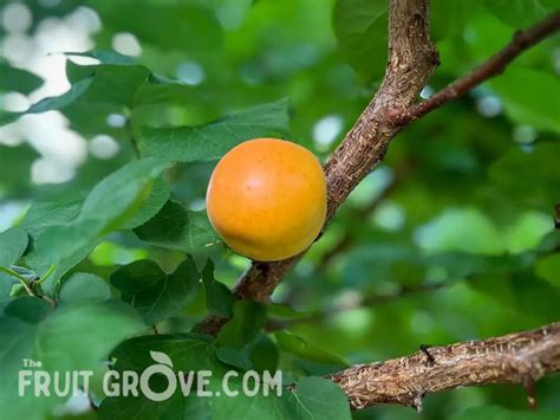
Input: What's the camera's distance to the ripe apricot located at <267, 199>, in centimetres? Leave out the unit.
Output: 45.6
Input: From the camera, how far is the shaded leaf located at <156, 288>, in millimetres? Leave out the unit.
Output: 512
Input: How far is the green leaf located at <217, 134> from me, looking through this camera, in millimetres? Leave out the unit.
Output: 519
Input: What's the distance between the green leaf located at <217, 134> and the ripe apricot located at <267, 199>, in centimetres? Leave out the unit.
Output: 7.2
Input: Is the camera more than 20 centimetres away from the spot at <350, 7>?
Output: yes
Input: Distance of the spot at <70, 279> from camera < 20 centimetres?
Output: no
